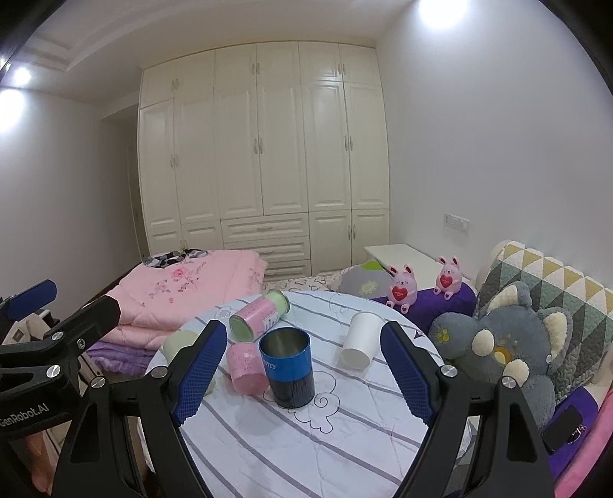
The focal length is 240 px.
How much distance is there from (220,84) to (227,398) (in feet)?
7.633

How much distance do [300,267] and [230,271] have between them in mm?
977

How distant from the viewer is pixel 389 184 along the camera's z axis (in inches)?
81.48

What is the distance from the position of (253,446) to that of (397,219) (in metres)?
2.105

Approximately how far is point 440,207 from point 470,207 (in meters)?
0.308

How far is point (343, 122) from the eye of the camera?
1.845m

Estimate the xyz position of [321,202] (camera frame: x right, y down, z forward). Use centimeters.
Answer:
(16.6, -53.5, 206.5)

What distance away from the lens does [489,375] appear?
0.501 m

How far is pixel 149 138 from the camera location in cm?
166.5

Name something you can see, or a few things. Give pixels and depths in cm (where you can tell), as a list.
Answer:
- blue metal cup [287,370]: 26.5 cm
- white paper cup [362,340]: 36.1 cm
- small pink cup [246,368]: 31.3 cm
- pale green cup [180,343]
- purple cushion [433,303]: 79.0 cm
- grey plush toy [510,345]

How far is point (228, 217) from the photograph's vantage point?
79.15 inches

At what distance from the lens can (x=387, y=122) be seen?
1.842 meters

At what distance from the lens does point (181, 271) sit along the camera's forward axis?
1.275 meters

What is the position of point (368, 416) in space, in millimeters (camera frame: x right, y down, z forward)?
(91, 213, 268)

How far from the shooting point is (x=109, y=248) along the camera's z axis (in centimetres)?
245.6

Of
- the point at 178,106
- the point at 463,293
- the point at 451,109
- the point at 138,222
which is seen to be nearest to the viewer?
the point at 463,293

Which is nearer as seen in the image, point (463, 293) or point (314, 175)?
point (463, 293)

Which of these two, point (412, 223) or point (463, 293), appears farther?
point (412, 223)
